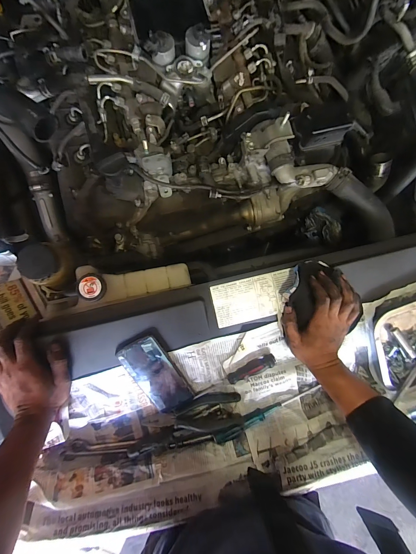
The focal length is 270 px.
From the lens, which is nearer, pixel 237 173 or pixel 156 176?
pixel 156 176

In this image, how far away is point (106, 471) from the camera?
0.507 m

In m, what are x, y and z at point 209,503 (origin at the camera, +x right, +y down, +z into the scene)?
(0.003, 0.400, 0.485)

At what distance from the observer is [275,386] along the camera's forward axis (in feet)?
1.787

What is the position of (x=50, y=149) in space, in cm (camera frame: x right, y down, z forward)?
(-37.6, -30.6, 65.7)

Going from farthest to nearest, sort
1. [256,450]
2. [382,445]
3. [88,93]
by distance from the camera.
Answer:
[88,93]
[256,450]
[382,445]

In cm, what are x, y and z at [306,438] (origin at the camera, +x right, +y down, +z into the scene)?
(19.0, 31.2, 53.1)

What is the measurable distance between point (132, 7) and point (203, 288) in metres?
0.676

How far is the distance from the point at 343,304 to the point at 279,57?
1.900 ft

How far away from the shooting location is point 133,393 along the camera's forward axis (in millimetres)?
535

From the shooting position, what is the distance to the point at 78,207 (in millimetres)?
576

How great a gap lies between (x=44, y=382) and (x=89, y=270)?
0.205m

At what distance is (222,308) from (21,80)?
2.128 ft

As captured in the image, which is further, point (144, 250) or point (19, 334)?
point (144, 250)

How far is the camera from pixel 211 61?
2.043 ft

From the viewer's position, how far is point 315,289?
496mm

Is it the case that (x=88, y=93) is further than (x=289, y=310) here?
Yes

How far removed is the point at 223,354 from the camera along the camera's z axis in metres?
0.530

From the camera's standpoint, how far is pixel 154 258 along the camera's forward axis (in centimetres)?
69.5

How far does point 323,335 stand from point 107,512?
1.612 ft

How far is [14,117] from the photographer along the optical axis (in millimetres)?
484

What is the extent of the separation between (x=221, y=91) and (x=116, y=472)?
2.716ft

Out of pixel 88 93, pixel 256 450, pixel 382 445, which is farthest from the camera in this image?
pixel 88 93
